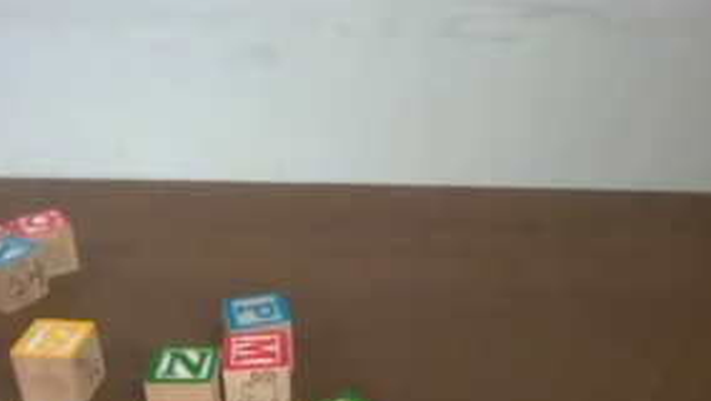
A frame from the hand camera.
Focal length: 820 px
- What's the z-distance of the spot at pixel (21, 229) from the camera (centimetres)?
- 49.2 centimetres
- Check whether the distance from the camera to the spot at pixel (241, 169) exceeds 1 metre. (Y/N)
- N
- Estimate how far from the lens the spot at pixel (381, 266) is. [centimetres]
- 51.3 centimetres
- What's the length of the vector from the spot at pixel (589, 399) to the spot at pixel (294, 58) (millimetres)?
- 328 millimetres
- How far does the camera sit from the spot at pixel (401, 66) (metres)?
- 0.596 metres
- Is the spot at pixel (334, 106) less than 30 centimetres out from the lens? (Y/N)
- N
